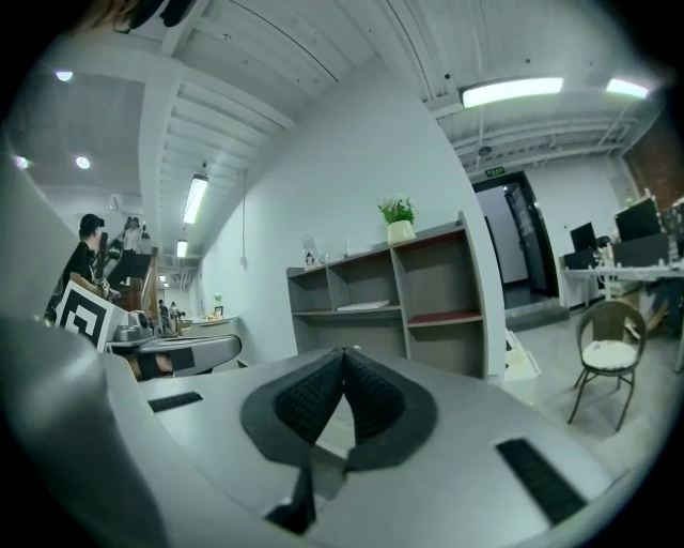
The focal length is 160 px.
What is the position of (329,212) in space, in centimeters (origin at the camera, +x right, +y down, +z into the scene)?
(-7.5, -32.3, 85.1)

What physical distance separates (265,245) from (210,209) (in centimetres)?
194.5

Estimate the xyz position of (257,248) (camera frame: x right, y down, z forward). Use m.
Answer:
(-0.775, -0.201, 1.335)

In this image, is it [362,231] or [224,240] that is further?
[224,240]

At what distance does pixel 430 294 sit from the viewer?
0.561m

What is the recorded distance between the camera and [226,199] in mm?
2045

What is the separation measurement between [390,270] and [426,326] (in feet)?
0.883

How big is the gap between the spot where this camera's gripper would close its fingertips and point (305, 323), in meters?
0.837

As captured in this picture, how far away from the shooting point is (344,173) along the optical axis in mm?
796

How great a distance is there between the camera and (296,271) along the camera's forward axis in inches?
35.43

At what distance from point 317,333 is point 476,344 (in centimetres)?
76.4

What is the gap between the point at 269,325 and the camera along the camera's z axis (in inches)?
47.11

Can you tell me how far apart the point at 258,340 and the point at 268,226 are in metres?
1.038

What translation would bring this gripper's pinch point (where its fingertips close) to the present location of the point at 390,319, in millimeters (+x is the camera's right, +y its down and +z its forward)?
(207, 151, 542)

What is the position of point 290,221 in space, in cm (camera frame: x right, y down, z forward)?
(-36.7, -34.7, 105.3)

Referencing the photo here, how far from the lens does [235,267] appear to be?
1.645 metres

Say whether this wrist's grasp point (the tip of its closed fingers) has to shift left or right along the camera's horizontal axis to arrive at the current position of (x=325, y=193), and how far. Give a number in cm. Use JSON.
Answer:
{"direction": "left", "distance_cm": 9.7}

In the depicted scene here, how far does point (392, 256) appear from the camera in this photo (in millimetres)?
532

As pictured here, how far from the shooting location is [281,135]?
1.233 m

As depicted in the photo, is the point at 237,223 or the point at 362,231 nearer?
the point at 362,231

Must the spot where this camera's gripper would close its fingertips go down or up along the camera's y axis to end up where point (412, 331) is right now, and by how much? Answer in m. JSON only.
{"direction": "down", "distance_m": 0.165}

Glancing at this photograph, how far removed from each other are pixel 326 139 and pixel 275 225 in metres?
0.718

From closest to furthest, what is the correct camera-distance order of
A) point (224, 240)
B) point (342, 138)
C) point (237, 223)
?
point (342, 138) → point (237, 223) → point (224, 240)

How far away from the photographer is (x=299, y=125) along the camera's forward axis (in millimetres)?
1075

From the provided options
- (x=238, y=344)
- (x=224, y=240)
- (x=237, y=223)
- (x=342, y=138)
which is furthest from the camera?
(x=224, y=240)

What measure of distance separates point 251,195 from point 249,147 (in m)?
0.588

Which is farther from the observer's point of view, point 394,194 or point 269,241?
point 269,241
